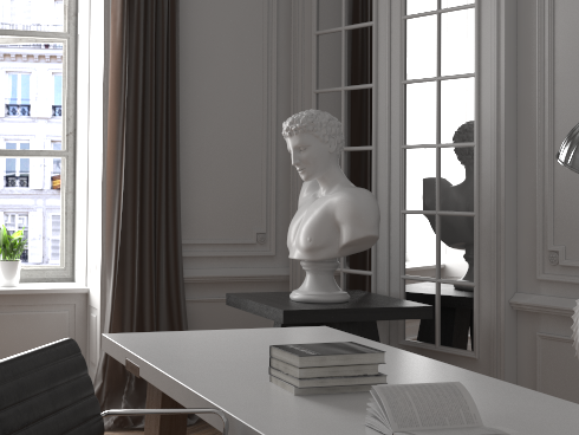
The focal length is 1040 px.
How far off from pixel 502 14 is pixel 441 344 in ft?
5.32

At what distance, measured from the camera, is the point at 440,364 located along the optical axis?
3.33 metres

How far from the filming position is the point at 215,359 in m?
3.31

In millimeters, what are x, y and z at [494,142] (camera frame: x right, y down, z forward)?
(946, -352, 4949)

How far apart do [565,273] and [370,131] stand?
136 centimetres

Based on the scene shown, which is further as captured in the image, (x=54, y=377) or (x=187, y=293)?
(x=187, y=293)

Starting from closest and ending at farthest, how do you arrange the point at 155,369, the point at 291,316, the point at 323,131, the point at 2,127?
the point at 155,369 < the point at 291,316 < the point at 323,131 < the point at 2,127

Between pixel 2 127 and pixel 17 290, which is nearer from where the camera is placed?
pixel 17 290

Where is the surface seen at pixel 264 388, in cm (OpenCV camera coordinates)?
(-7, 46, 287)

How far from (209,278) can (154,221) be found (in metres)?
0.48

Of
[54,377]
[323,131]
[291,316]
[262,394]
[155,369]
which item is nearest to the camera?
[54,377]

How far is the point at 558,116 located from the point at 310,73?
5.52ft

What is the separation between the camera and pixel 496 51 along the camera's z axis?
493cm

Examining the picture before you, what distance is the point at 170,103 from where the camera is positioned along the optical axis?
579cm

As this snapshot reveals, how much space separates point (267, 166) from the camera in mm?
6171

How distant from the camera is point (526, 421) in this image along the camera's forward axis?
2.56 metres

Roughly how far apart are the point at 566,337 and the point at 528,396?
1979 millimetres

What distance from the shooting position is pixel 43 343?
603cm

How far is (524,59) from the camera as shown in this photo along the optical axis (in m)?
4.91

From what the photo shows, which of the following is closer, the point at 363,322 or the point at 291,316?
the point at 291,316

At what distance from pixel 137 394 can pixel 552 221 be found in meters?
2.38

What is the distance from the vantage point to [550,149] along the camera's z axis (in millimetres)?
4801

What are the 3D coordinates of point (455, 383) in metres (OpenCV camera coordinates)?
(0.38, 0.38, 2.50)
